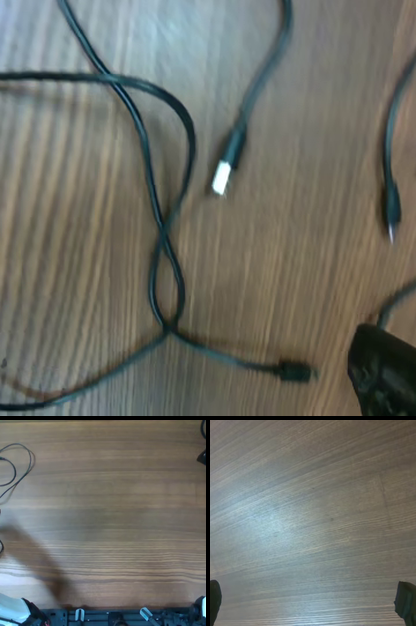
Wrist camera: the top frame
Q: How far apart are the jaw tips and the small plug located at <295, 370>? Tell me briefly.
A: My estimate: 5.4 inches.
